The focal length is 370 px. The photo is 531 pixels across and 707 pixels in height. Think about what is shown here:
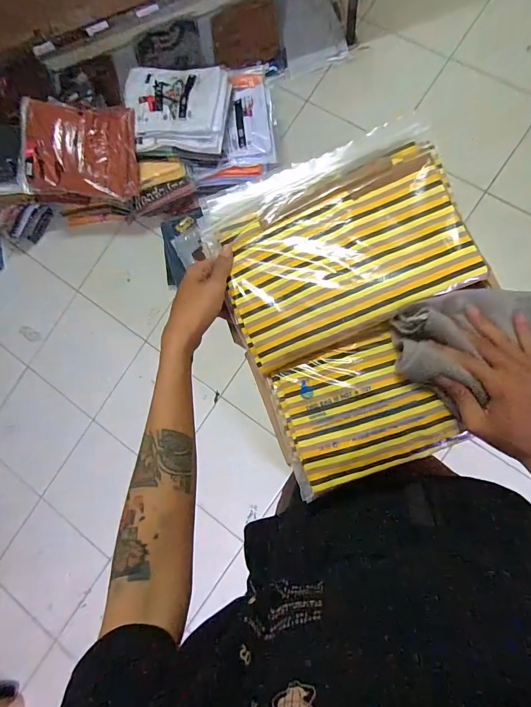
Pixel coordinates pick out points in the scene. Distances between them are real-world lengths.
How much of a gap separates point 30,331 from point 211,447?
98.9cm

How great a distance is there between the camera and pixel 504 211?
4.582 ft

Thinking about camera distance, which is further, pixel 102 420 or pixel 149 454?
pixel 102 420

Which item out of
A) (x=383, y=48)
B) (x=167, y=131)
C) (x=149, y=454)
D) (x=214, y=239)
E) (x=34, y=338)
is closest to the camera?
(x=149, y=454)

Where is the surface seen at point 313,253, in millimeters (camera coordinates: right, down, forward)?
(57, -119, 445)

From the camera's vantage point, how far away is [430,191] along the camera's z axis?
42.7cm

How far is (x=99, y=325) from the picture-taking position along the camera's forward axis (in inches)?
64.65

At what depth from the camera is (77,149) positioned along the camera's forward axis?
1304mm

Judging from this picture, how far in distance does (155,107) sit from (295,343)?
1263 millimetres

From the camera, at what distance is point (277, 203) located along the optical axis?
1.537 ft

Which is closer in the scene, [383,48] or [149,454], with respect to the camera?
[149,454]

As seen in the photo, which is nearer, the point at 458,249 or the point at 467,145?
the point at 458,249

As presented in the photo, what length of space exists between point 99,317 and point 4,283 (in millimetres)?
444

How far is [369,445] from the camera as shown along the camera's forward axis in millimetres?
428

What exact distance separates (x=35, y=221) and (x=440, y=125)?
1744mm

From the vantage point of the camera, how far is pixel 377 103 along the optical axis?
4.954 ft

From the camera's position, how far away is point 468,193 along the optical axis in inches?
56.04

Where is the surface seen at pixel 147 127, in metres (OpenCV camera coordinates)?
(-0.414, -0.794, 1.303)

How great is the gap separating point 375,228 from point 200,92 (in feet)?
3.902

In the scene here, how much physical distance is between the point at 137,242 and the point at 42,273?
488 millimetres

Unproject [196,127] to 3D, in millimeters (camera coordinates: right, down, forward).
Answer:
(-234, -772, 1265)

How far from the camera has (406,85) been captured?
1.469m

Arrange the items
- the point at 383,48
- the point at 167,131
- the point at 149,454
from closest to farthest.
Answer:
the point at 149,454, the point at 167,131, the point at 383,48
